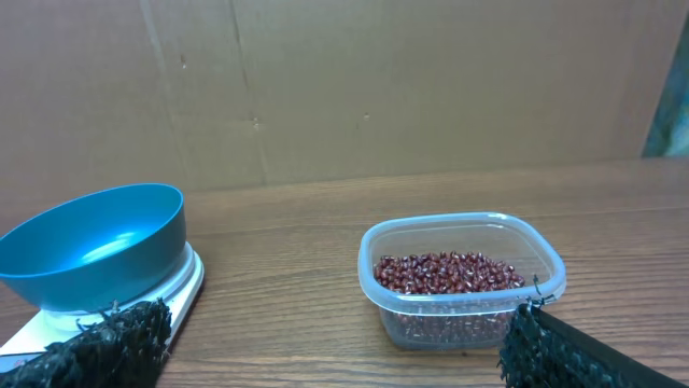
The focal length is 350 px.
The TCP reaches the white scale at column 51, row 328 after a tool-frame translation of 27.6 centimetres to the left, 18.2 centimetres down and 17.1 centimetres forward.
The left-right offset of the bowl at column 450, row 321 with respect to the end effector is 8.1 centimetres to the right.
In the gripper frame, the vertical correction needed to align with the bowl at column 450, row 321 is 12.7 centimetres down.
